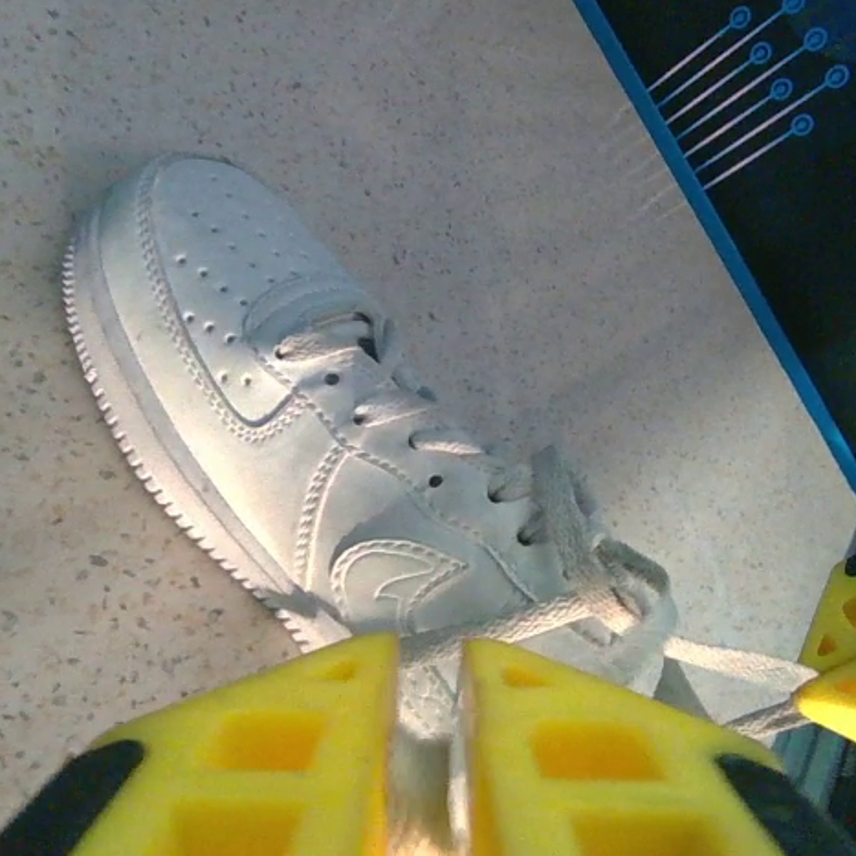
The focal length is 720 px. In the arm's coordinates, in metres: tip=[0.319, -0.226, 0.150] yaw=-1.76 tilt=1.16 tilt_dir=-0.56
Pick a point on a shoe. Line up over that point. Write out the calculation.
Shoe: at (264, 406)
Spot straight below the gripper: (97, 757)
Error right in the picture ≈ 0.005 m
Error up in the picture ≈ 0.080 m
Picture right, in the arm's axes = (cos(yaw), sin(yaw)) = (cos(-1.76), sin(-1.76)) = (-0.188, -0.982)
Picture up, in the arm's axes = (-sin(yaw), cos(yaw)) = (0.982, -0.188)
Move = error right × picture right + error up × picture up = 0.005 × (-0.188, -0.982) + 0.080 × (0.982, -0.188) = (0.078, -0.020) m
Target = tip + move = (0.319, -0.226) + (0.078, -0.020) = (0.397, -0.246) m
Distance to move = √(0.078² + (-0.020)²) = 0.081 m
Lined up to begin with (within 0.02 m)? 0.081 ≥ 0.02, so no
